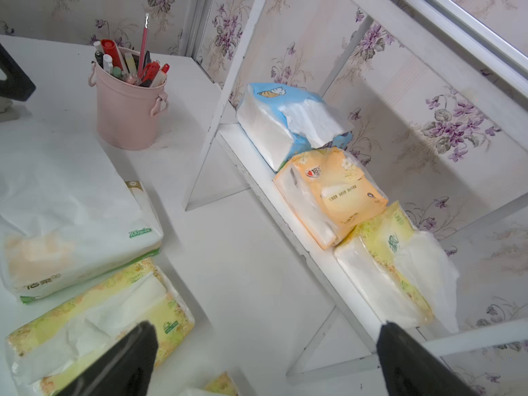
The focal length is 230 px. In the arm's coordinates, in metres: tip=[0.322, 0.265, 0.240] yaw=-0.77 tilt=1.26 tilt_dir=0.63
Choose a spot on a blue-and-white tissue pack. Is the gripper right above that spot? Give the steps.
Blue-and-white tissue pack: pixel (291, 124)
Where the gripper would land: (165, 395)
Gap right in the picture ≈ 0.039 m
Gap up in the picture ≈ 0.209 m
Picture right, in the arm's axes = (cos(yaw), sin(yaw)) = (cos(-0.77), sin(-0.77)) = (0.718, -0.696)
Picture up, in the arm's axes = (-sin(yaw), cos(yaw)) = (0.696, 0.718)
Move = gap right × picture right + gap up × picture up = 0.039 × (0.718, -0.696) + 0.209 × (0.696, 0.718) = (0.173, 0.123) m
Goal = tip + move = (0.322, 0.265) + (0.173, 0.123) = (0.495, 0.388) m
Length of the move = √(0.173² + 0.123²) = 0.212 m
Lined up (within 0.02 m)? 0.212 ≥ 0.02, so no
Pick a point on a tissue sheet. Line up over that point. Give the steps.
Tissue sheet: pixel (54, 346)
Where the gripper would land: (165, 395)
Gap right in the picture ≈ -0.104 m
Gap up in the picture ≈ 0.021 m
Picture right, in the arm's axes = (cos(yaw), sin(yaw)) = (cos(-0.77), sin(-0.77)) = (0.718, -0.696)
Picture up, in the arm's axes = (-sin(yaw), cos(yaw)) = (0.696, 0.718)
Move = gap right × picture right + gap up × picture up = -0.104 × (0.718, -0.696) + 0.021 × (0.696, 0.718) = (-0.060, 0.087) m
Goal = tip + move = (0.322, 0.265) + (-0.060, 0.087) = (0.262, 0.352) m
Length of the move = √((-0.060)² + 0.087²) = 0.106 m
Lined up before the move (within 0.02 m)? 0.106 ≥ 0.02, so no
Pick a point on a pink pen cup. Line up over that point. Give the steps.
Pink pen cup: pixel (129, 110)
Where the gripper would land: (165, 395)
Gap right in the picture ≈ -0.156 m
Gap up in the picture ≈ 0.309 m
Picture right, in the arm's axes = (cos(yaw), sin(yaw)) = (cos(-0.77), sin(-0.77)) = (0.718, -0.696)
Picture up, in the arm's axes = (-sin(yaw), cos(yaw)) = (0.696, 0.718)
Move = gap right × picture right + gap up × picture up = -0.156 × (0.718, -0.696) + 0.309 × (0.696, 0.718) = (0.103, 0.330) m
Goal = tip + move = (0.322, 0.265) + (0.103, 0.330) = (0.425, 0.595) m
Length of the move = √(0.103² + 0.330²) = 0.346 m
Lined up before the move (within 0.02 m)? 0.346 ≥ 0.02, so no
